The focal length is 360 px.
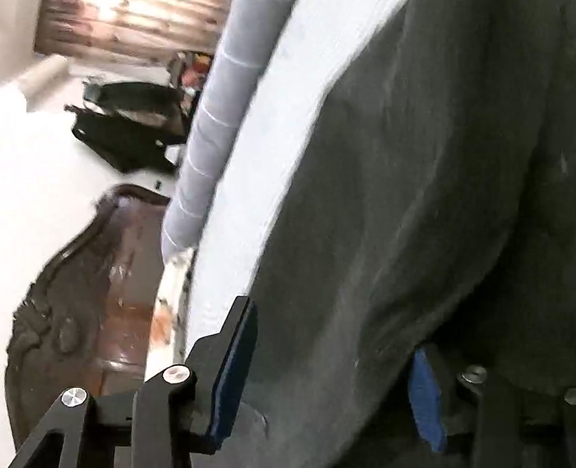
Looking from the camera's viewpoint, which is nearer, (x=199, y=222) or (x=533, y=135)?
(x=533, y=135)

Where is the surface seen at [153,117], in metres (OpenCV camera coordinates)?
(-0.960, -0.797, 2.293)

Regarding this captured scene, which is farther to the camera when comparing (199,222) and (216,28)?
(216,28)

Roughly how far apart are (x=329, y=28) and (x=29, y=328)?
167.5 centimetres

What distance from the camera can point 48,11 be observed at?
2510 mm

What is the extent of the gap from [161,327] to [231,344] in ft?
3.336

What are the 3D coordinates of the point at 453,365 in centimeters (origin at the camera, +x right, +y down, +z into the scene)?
(4.0, 3.3, 7.7)

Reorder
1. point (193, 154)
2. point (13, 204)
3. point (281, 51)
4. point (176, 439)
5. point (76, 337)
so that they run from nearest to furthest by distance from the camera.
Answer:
1. point (176, 439)
2. point (281, 51)
3. point (193, 154)
4. point (76, 337)
5. point (13, 204)

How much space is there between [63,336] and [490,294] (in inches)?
67.12

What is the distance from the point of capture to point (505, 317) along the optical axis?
0.338 ft

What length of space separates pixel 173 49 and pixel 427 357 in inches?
145.01

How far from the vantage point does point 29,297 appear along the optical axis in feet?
4.532

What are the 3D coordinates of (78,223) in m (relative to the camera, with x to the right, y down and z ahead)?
(-1.229, -0.045, 1.834)

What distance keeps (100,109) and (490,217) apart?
8.909 feet

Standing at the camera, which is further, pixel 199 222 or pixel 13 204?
pixel 13 204

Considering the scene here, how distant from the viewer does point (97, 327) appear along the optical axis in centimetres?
142.1

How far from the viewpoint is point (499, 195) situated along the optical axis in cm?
9.9

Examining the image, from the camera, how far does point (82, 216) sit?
1.876 m

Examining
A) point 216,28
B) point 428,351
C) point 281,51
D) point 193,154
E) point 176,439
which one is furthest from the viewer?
point 216,28

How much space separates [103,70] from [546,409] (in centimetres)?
397.4

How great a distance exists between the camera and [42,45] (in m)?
2.747

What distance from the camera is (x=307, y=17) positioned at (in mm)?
554

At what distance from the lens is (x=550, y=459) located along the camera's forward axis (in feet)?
0.157
